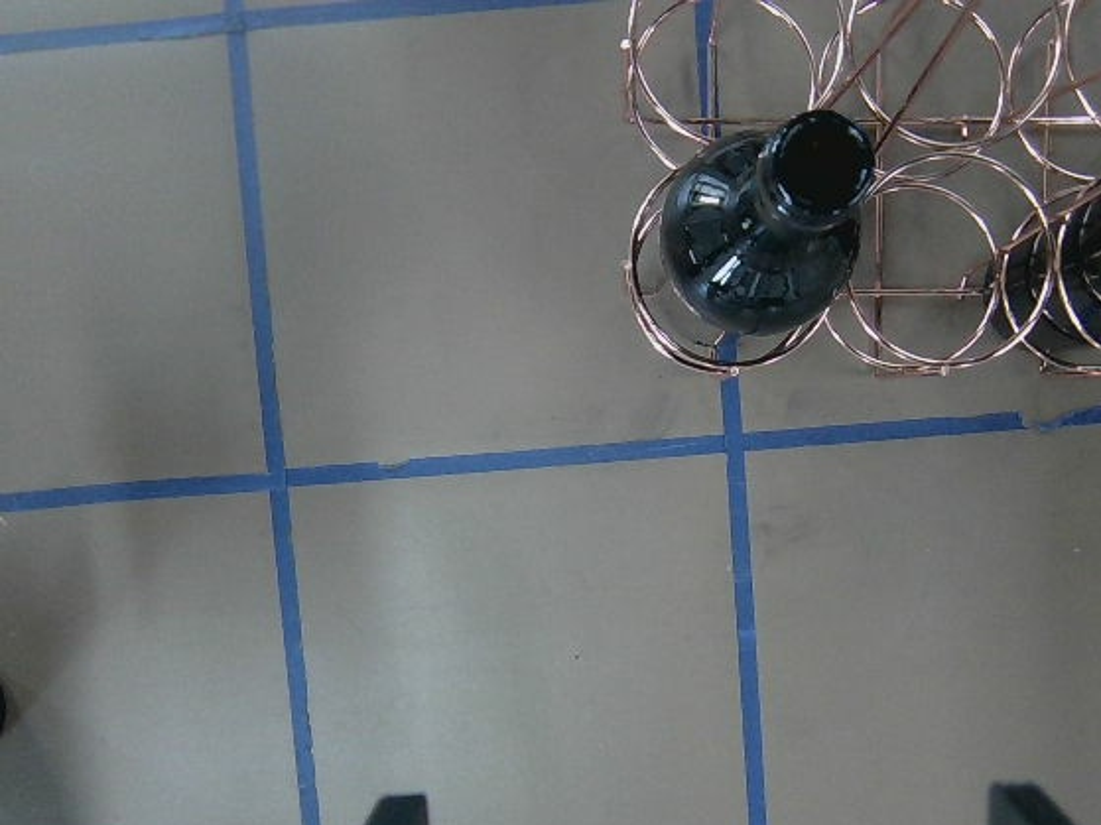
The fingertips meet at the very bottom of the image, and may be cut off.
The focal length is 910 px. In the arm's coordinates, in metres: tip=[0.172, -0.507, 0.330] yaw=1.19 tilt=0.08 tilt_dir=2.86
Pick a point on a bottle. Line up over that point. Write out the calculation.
Bottle: at (741, 274)
Where the gripper would land: (665, 573)
Error right in the image ~ 0.024 m
Error up in the image ~ 0.124 m
Image right, in the arm's axes = (cos(yaw), sin(yaw)) = (cos(1.19), sin(1.19)) = (0.372, 0.928)
Image up, in the arm's axes = (-sin(yaw), cos(yaw)) = (-0.928, 0.372)
Move = error right * image right + error up * image up = 0.024 * (0.372, 0.928) + 0.124 * (-0.928, 0.372) = (-0.106, 0.068) m
Goal = tip + move = (0.172, -0.507) + (-0.106, 0.068) = (0.066, -0.439) m
Length of the move = sqrt((-0.106)**2 + 0.068**2) = 0.126 m
Lined up to begin with (within 0.02 m)? 0.126 >= 0.02, so no
